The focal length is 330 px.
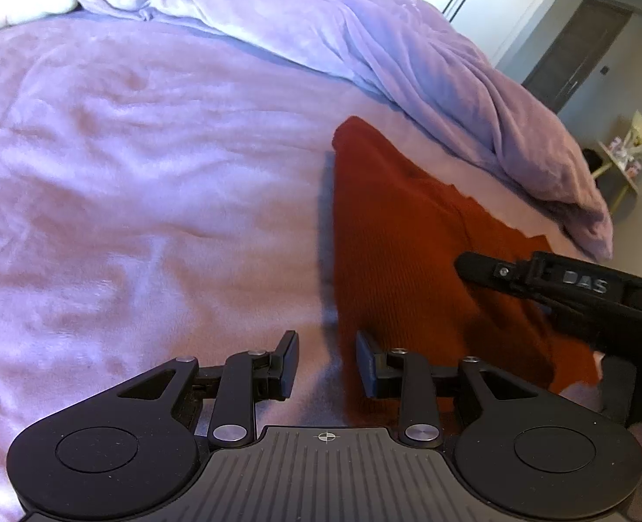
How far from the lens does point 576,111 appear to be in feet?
7.12

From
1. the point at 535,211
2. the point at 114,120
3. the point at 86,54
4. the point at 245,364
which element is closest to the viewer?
the point at 245,364

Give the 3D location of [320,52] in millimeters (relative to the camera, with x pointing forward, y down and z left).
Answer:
(438, -328, 2)

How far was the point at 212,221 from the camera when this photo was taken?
21.0cm

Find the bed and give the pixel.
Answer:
(128,215)

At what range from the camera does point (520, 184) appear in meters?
0.48

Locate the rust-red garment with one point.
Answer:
(394, 250)

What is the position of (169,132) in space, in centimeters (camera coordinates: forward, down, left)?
(25.0, -11.3, 13.4)

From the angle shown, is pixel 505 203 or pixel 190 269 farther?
pixel 505 203

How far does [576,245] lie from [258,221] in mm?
611

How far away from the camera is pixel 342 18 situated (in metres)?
0.43

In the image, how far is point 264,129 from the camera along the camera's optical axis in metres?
0.30

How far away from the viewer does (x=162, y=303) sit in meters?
0.16

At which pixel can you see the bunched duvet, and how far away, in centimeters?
(411, 62), 44.8 centimeters

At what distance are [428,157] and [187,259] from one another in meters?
0.35

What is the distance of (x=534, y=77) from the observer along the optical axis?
2608 mm

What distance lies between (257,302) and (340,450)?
0.443 feet

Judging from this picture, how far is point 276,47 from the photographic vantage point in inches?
16.82

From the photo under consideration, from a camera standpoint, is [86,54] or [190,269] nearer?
[190,269]

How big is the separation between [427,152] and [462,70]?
0.18 m
